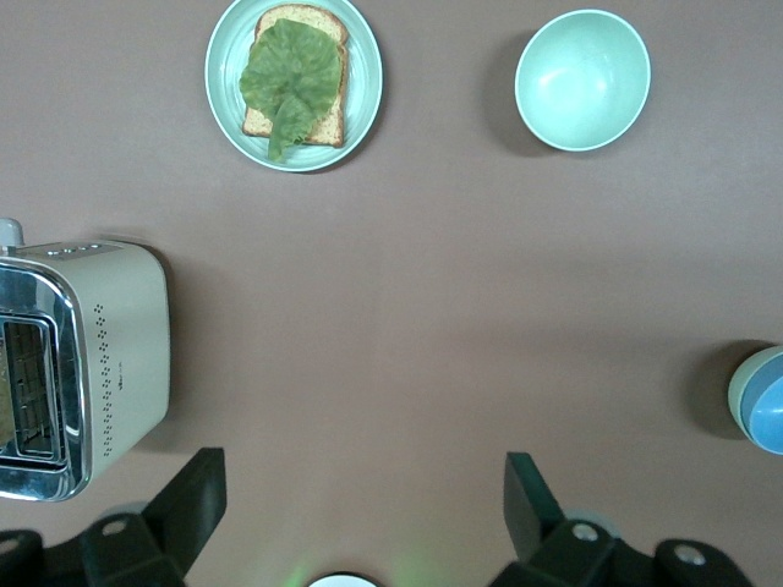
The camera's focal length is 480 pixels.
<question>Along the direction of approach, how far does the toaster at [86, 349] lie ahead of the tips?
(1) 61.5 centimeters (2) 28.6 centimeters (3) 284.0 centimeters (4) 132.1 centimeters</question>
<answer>(2) 28.6 centimeters</answer>
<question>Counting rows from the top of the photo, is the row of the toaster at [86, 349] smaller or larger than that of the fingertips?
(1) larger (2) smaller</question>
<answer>(2) smaller</answer>
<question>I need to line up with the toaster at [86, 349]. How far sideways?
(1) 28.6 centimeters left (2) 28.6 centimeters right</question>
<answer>(1) 28.6 centimeters left</answer>
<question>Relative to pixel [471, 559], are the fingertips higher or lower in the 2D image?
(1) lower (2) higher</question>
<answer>(2) higher</answer>
